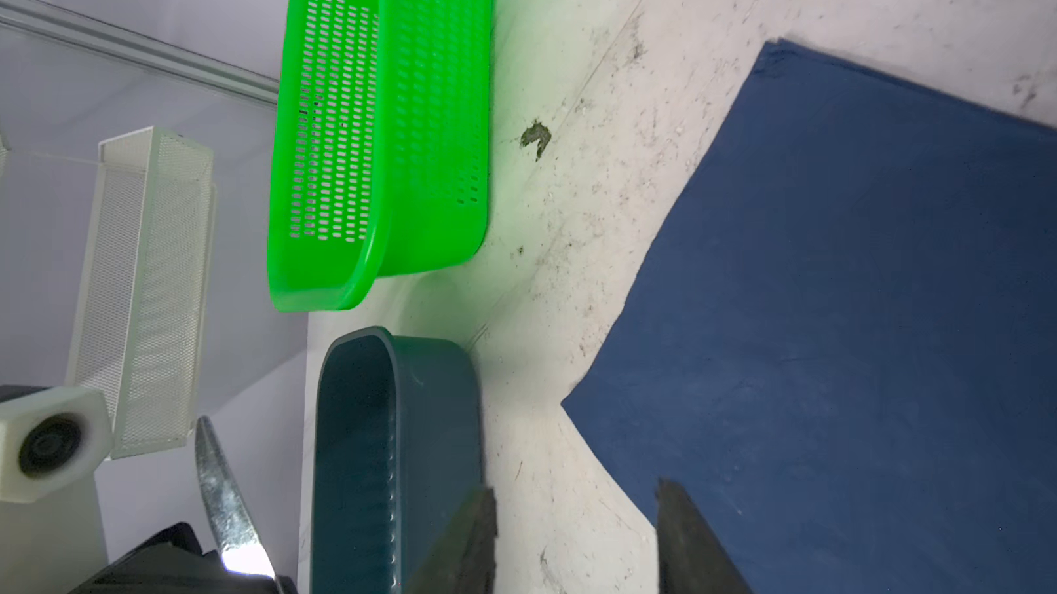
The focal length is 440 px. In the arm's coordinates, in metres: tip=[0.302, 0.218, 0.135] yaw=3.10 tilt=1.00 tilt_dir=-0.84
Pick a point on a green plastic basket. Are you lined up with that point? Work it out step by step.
Green plastic basket: pixel (382, 120)
Going straight down, the gripper lands at: (782, 430)
Offset right in the image ≈ -0.162 m
Offset up in the image ≈ 0.146 m
Image right, in the arm's axes = (cos(yaw), sin(yaw)) = (cos(3.10), sin(3.10)) = (-0.999, 0.042)
Image up, in the arm's axes = (-sin(yaw), cos(yaw)) = (-0.042, -0.999)
Move = offset right · image right + offset up · image up = -0.162 · (-0.999, 0.042) + 0.146 · (-0.042, -0.999) = (0.156, -0.153) m
New position = tip + move = (0.302, 0.218) + (0.156, -0.153) = (0.458, 0.065) m
Length of the move = √(0.156² + (-0.153)²) = 0.219 m
Lined up (within 0.02 m)? 0.219 ≥ 0.02, so no
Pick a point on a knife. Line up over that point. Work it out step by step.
Knife: pixel (242, 551)
Going straight down, the gripper lands at: (782, 430)
Offset right in the image ≈ -0.138 m
Offset up in the image ≈ -0.039 m
Image right, in the arm's axes = (cos(yaw), sin(yaw)) = (cos(3.10), sin(3.10)) = (-0.999, 0.042)
Image up, in the arm's axes = (-sin(yaw), cos(yaw)) = (-0.042, -0.999)
Move = offset right · image right + offset up · image up = -0.138 · (-0.999, 0.042) + (-0.039) · (-0.042, -0.999) = (0.140, 0.033) m
New position = tip + move = (0.302, 0.218) + (0.140, 0.033) = (0.442, 0.251) m
Length of the move = √(0.140² + 0.033²) = 0.144 m
Already lined up (within 0.02 m)? 0.144 ≥ 0.02, so no
